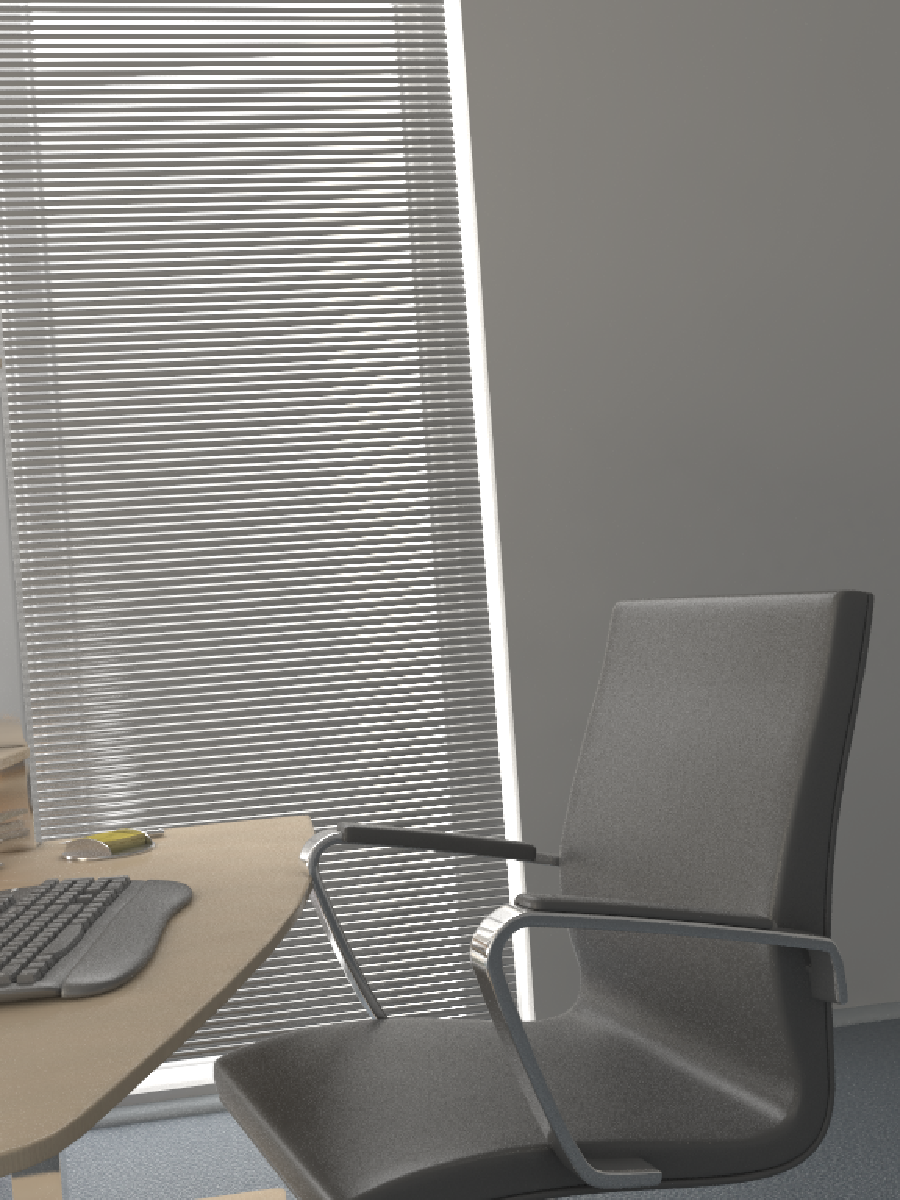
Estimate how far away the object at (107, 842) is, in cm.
202.8
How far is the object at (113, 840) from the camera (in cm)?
211.0
